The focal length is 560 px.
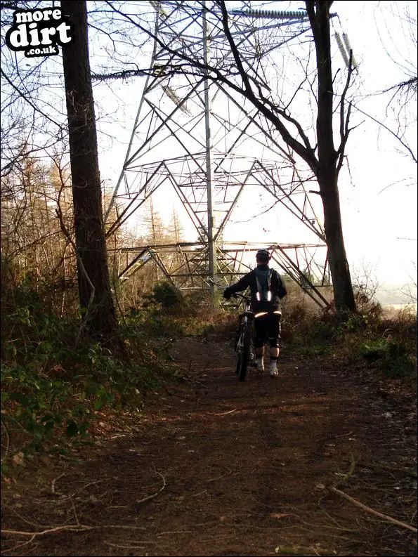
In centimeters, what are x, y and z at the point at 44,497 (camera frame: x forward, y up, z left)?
(374, -147, 111)

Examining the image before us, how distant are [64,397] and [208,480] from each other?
5.12ft

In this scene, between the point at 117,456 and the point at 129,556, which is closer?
the point at 129,556

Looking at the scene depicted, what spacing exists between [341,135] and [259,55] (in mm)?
2241

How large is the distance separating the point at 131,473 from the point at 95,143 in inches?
173

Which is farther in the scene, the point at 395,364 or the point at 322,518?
the point at 395,364

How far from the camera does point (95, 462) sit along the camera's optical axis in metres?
4.52

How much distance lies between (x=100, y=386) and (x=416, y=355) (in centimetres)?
289

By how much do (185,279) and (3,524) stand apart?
1419 centimetres

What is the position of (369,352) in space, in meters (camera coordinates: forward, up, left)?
(8.49, -1.12, -2.45)

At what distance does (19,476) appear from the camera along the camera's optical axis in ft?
12.8

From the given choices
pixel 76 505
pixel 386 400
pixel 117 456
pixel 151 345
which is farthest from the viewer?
pixel 151 345

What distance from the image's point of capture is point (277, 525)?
3357 millimetres

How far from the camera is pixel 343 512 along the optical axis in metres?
3.56

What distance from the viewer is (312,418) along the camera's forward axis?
580cm

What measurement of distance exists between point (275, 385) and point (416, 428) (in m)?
2.65

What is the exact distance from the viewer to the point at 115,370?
20.1ft

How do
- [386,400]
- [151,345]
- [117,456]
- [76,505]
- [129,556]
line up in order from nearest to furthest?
[129,556] → [76,505] → [117,456] → [386,400] → [151,345]

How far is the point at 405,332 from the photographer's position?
7957mm

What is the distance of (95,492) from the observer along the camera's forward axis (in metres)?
3.90

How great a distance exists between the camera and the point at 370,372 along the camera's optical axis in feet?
26.4

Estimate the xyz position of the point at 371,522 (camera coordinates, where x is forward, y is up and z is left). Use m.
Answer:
(3.45, -1.51, -1.01)

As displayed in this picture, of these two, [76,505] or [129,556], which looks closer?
[129,556]
